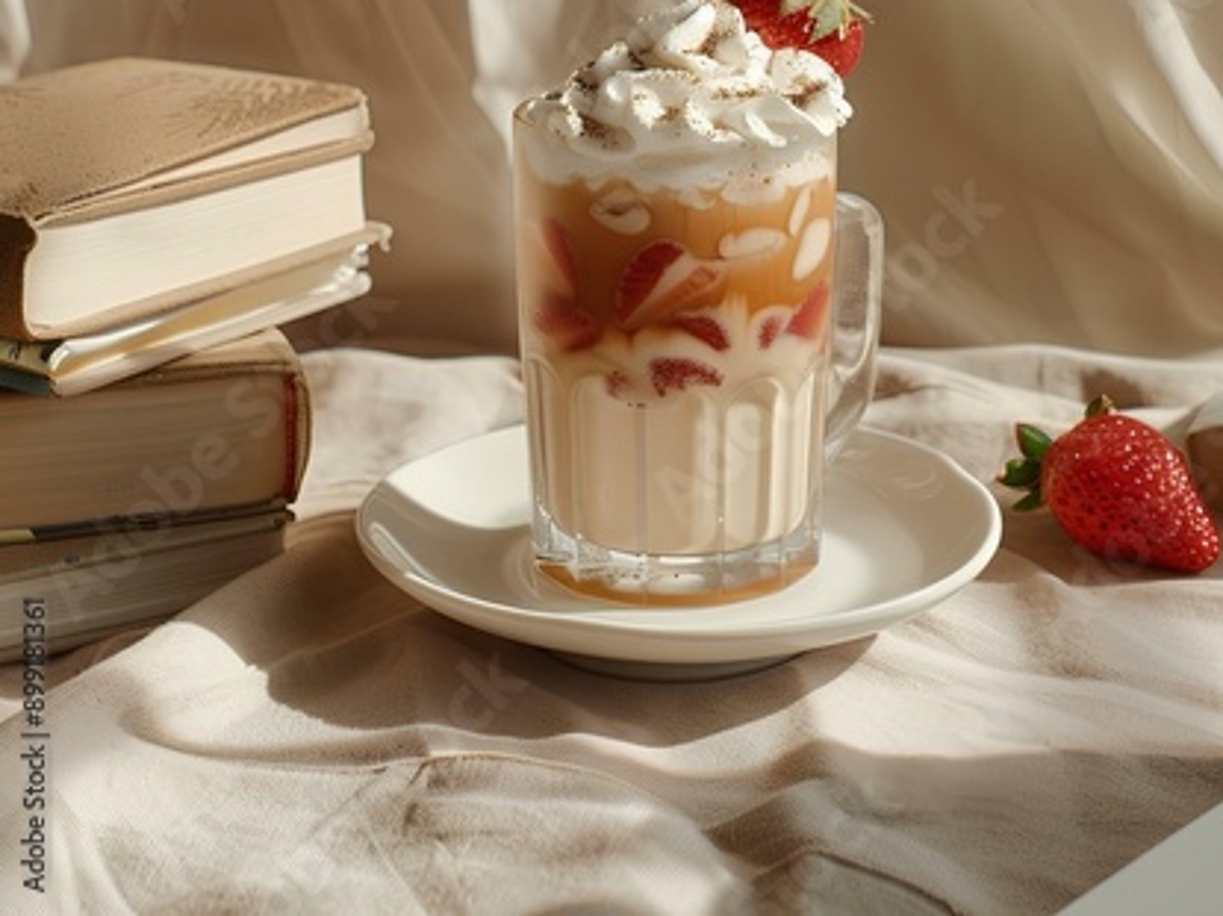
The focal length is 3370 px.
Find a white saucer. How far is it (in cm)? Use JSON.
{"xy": [841, 602], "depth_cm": 81.8}
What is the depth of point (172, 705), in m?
0.776
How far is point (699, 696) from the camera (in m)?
0.796
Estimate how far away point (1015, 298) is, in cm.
109.4
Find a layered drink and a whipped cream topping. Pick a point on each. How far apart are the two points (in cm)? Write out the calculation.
Layered drink: pixel (676, 307), depth: about 78.9 cm
Whipped cream topping: pixel (691, 95), depth: about 78.3 cm
Difference in the image plane: about 5.0 cm
Depth difference = 78.9 - 78.3 = 0.6 cm
Straight-line distance = sqrt(difference in the image plane^2 + depth difference^2) = sqrt(5.0^2 + 0.6^2) = 5.0 cm
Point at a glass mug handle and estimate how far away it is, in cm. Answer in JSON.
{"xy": [853, 316], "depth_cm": 86.0}
